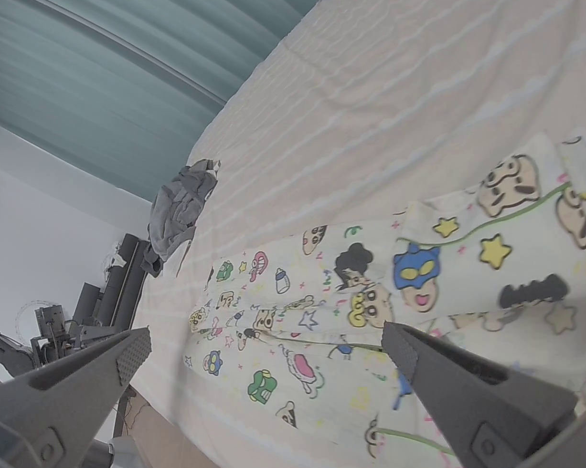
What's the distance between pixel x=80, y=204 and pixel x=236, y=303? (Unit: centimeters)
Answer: 260 cm.
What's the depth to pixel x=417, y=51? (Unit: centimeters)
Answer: 29 cm.
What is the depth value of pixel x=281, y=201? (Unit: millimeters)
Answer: 424 mm.
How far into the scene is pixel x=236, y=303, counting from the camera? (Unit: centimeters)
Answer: 38 cm.
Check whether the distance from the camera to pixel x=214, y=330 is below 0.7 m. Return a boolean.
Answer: True
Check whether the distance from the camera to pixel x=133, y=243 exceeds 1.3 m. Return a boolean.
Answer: True
